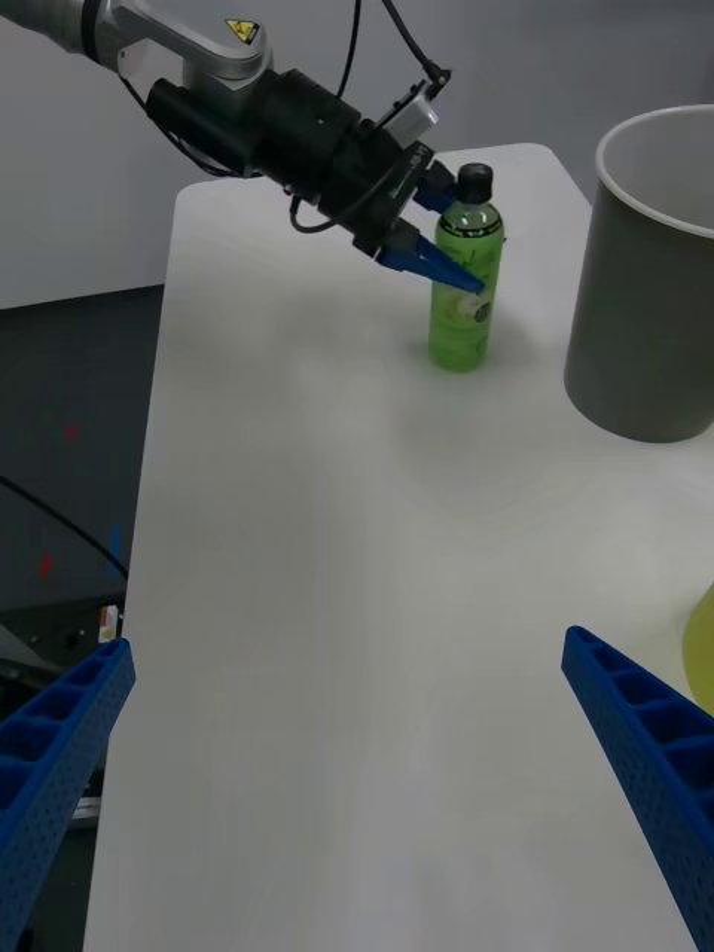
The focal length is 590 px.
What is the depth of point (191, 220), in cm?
77.9
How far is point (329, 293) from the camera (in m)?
0.674
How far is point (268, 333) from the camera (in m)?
0.634
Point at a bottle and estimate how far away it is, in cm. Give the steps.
Location: (460, 329)
Endpoints: (460, 371), (475, 163)
Size in the image = sqrt((475 - 460)^2 + (371 - 163)^2) = 209 px
Real size ≈ 18.9 cm
Distance = focal length * real size / size in the image = 590 * 18.9 / 209 = 53.4 cm
